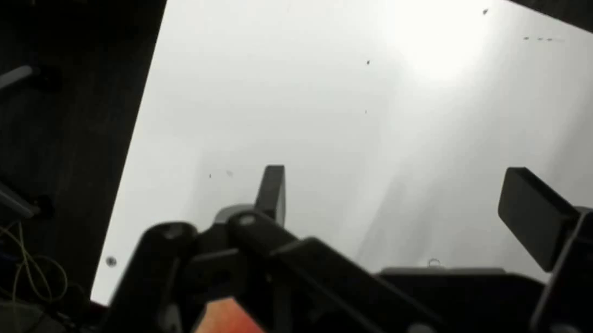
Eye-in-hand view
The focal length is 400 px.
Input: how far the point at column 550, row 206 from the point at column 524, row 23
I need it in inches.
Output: Approximately 5.9 inches.
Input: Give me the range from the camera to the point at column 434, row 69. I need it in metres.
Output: 0.237 metres from the camera.
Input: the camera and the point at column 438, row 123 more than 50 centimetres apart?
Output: no
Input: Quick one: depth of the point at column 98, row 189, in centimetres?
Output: About 115.3 centimetres.
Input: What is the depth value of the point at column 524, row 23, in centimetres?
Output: Maybe 22.4 centimetres.
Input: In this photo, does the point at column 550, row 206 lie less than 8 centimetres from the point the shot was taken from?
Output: no
